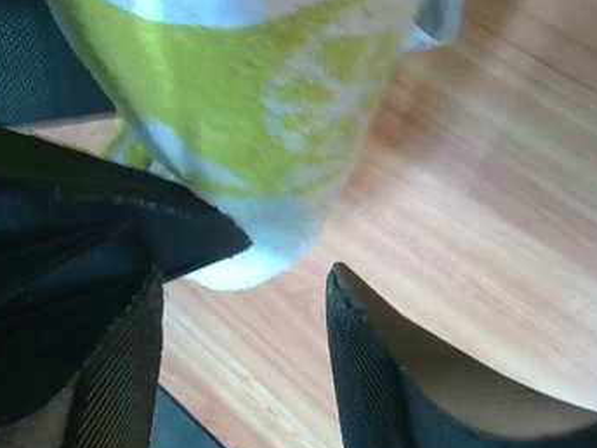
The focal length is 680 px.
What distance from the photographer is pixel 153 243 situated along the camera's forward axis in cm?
13.7

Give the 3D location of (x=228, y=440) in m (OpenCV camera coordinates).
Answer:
(-0.039, 0.118, 0.371)

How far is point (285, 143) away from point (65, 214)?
0.136ft

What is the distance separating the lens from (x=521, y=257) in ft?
0.543

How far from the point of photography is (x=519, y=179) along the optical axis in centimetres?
15.3

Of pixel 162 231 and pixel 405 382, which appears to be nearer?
pixel 405 382

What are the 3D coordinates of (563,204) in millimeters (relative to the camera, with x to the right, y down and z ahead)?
(57, -4, 150)

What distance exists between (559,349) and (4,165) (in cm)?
13.9

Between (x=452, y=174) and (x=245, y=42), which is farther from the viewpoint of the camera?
(x=452, y=174)

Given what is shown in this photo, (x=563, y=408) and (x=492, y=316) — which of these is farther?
(x=492, y=316)

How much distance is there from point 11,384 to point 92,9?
5.6 cm

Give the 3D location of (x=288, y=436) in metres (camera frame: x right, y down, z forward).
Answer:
(-0.005, 0.097, 0.315)

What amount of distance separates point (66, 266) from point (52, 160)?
0.085 ft

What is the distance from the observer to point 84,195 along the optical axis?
11.6 centimetres

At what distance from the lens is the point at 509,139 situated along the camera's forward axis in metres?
0.149

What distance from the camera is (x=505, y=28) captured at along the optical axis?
0.135m

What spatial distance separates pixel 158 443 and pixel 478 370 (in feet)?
1.291

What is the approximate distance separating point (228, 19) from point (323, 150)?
37 mm

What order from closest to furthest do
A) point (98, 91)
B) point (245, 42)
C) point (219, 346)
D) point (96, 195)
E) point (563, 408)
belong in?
point (563, 408)
point (245, 42)
point (96, 195)
point (98, 91)
point (219, 346)

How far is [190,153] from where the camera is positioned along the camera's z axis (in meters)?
0.123

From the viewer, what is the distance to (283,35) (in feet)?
0.318

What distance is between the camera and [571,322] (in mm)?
167

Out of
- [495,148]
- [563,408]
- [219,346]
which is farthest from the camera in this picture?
[219,346]
